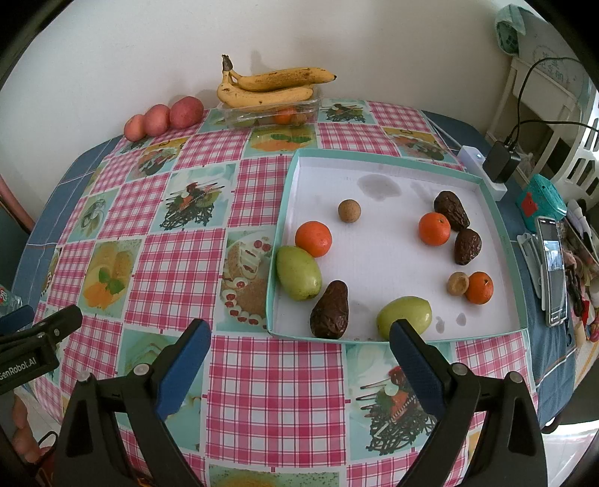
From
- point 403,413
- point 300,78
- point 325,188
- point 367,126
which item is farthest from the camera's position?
point 367,126

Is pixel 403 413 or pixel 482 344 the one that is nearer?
pixel 403 413

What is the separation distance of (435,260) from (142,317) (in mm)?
334

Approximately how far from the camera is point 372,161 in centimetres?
27.6

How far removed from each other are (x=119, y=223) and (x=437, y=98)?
2.353 ft

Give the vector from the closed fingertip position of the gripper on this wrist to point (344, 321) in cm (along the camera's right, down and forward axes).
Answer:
(3.6, 1.5, 4.8)

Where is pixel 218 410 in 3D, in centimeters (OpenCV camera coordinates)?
(-7.1, 13.6, 16.2)

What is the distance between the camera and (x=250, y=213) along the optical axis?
270 millimetres

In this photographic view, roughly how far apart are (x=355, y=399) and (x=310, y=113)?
41.6 cm

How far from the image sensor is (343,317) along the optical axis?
178 millimetres

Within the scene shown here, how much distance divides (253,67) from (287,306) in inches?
19.41

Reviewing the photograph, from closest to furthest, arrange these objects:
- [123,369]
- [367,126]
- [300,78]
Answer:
[123,369]
[300,78]
[367,126]

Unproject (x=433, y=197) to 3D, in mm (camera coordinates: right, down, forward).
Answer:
(185, -82, 268)

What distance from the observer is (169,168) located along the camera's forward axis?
1.064 feet

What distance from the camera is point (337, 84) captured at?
0.400 metres

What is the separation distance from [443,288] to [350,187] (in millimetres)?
164

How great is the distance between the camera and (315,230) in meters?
0.213

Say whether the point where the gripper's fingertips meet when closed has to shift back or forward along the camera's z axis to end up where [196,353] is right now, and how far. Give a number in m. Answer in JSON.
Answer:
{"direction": "back", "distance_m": 0.041}

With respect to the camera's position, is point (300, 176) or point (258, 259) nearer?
point (258, 259)

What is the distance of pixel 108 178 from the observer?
1.111 ft

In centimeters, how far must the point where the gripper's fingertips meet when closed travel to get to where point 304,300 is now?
8.2

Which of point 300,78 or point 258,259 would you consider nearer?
point 258,259

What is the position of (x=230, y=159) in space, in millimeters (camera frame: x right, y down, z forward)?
(-103, -149, 316)

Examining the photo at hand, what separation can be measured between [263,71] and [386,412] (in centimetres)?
60.4

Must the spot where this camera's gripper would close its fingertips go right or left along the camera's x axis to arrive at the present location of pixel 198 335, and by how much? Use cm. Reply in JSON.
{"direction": "left", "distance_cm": 4.6}

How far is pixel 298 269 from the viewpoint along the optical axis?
0.190 meters

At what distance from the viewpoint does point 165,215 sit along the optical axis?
27.8 cm
